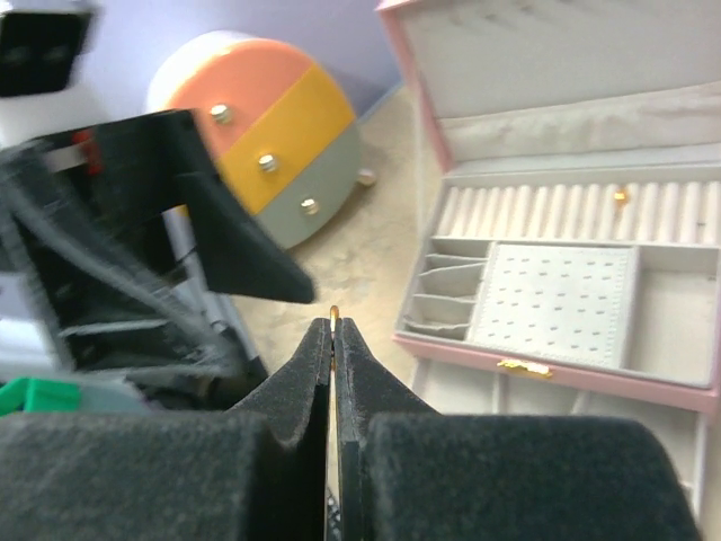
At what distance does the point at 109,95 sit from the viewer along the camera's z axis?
0.592m

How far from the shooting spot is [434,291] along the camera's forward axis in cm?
44.6

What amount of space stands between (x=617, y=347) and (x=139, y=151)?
0.321 meters

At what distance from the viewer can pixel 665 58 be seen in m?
0.339

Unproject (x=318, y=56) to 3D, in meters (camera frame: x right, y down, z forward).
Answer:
(-0.061, -0.304, 0.697)

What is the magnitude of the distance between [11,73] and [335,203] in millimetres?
435

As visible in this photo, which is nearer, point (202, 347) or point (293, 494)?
point (293, 494)

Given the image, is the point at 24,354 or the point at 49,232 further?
the point at 24,354

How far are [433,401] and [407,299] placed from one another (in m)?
0.101

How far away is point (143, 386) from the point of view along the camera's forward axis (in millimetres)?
458

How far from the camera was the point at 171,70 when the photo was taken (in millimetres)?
545

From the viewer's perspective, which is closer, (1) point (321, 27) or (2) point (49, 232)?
(2) point (49, 232)

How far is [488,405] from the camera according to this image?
0.427 m

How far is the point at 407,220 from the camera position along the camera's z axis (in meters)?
0.588

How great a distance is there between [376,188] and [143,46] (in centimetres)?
33.4

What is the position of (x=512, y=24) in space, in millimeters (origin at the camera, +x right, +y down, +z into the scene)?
(110, -179, 361)

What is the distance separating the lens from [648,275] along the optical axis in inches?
14.99
